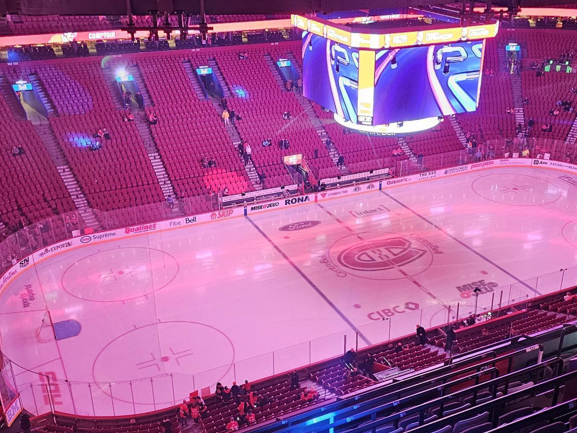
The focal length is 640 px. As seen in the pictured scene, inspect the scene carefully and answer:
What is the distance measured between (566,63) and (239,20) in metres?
16.8

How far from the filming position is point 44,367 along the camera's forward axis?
53.5 feet

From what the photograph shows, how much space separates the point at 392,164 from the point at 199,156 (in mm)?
8275

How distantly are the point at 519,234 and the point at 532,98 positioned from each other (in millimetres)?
12644

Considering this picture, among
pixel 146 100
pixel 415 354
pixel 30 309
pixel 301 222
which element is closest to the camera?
pixel 415 354

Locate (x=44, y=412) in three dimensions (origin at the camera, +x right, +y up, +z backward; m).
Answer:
(-5.53, -4.48, -14.88)

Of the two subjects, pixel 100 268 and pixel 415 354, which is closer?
pixel 415 354

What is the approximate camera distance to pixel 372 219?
961 inches

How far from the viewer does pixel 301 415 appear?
9.80 meters

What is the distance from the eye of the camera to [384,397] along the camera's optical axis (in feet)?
30.4

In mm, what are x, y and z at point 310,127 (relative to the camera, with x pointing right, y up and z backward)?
(1040, 4001, -29505)

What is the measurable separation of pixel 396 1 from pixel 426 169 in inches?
854

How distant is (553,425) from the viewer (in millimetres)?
5400

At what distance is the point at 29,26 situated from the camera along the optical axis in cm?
2787

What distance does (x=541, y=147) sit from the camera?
96.3 feet

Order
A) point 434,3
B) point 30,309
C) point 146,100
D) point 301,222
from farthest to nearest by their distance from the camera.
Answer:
point 146,100 > point 301,222 > point 30,309 > point 434,3

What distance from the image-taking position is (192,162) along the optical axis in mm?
26770

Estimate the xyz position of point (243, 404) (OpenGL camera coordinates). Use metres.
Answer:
(-0.95, -4.02, -13.66)

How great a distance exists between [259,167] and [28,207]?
8.99m

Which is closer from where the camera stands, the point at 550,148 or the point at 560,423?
the point at 560,423

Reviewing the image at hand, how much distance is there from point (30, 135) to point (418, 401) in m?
22.1

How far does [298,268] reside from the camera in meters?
20.7

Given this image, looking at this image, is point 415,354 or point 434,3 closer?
point 434,3
